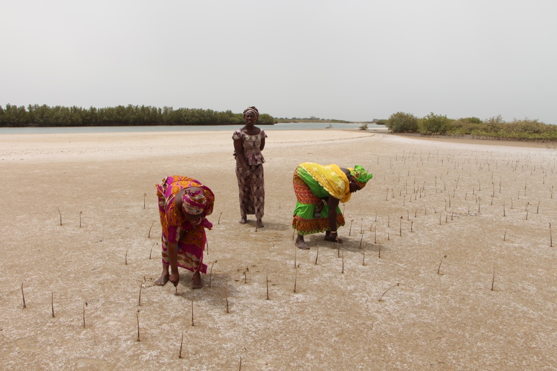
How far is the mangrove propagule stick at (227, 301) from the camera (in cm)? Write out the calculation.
Endpoints: (225, 287), (227, 313)
Real size ≈ 28.7 cm
Apparent size = √((227 − 225)² + (313 − 287)²) = 26 px
Focal length ≈ 390 px
Depth = focal length × real size ÷ apparent size = 390 × 28.7 ÷ 26 = 430.5 cm
